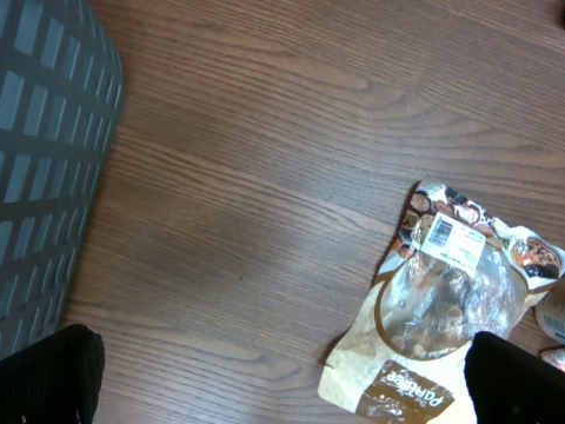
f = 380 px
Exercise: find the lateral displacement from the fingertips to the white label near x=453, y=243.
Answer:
Right by 156 mm.
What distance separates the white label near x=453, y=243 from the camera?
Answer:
347 mm.
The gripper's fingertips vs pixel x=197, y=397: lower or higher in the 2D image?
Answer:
Higher.
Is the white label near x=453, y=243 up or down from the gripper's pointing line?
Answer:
Down.
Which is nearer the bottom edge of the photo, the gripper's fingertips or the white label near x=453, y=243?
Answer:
The gripper's fingertips.
